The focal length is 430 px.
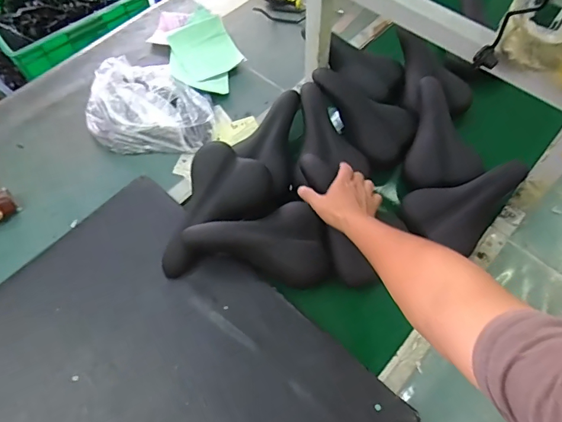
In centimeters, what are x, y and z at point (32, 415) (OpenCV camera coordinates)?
(-39.6, 32.7, 70.5)

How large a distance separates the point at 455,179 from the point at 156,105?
65.8 centimetres

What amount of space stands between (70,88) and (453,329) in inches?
42.56

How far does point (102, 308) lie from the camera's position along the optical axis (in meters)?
0.78

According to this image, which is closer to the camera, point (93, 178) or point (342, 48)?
point (93, 178)

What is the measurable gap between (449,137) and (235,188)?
1.477ft

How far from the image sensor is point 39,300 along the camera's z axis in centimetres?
80.0

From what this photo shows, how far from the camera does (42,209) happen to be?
35.43 inches

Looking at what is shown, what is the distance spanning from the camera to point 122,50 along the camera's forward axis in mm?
1165

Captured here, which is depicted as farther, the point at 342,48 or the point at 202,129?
the point at 342,48

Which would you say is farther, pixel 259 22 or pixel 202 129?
pixel 259 22

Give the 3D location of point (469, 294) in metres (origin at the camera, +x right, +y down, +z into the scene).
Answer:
(0.185, 0.081, 0.414)

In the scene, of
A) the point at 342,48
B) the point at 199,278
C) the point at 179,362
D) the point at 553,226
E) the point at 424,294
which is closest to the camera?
the point at 424,294

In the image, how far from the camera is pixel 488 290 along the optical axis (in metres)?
0.41

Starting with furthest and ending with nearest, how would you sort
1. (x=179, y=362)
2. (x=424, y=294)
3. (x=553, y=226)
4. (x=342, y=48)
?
(x=342, y=48)
(x=553, y=226)
(x=179, y=362)
(x=424, y=294)

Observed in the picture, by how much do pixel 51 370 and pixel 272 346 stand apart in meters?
0.37

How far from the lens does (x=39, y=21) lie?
1.35m

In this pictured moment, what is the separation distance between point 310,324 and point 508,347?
0.46m

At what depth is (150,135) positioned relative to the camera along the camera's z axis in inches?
37.54

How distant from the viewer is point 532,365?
0.30 m

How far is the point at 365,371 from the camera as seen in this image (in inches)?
27.69

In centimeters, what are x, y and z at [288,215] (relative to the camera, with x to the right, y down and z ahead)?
(1.5, 0.8, 80.2)

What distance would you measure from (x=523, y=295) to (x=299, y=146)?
1.715 ft
